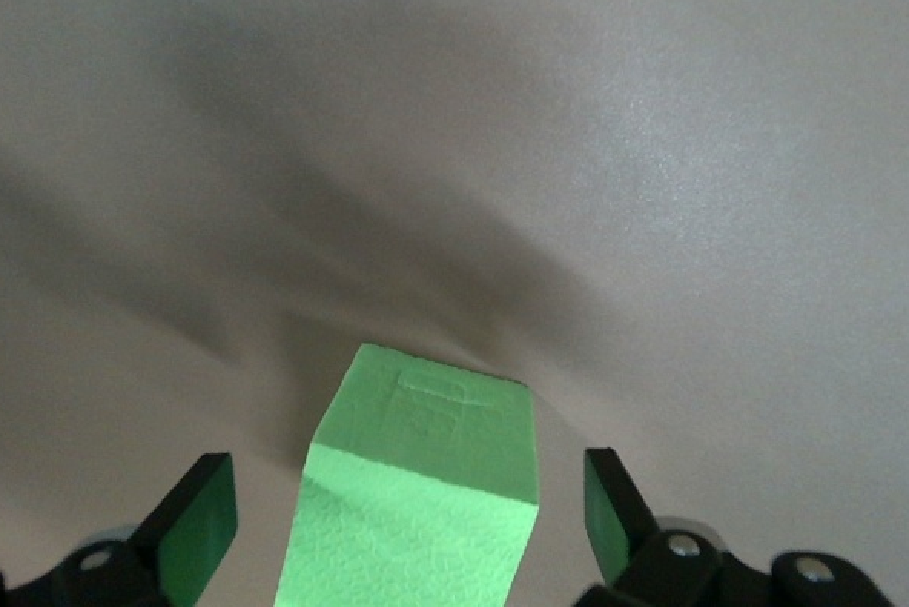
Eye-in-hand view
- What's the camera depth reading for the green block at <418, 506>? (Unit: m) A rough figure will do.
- 0.14 m
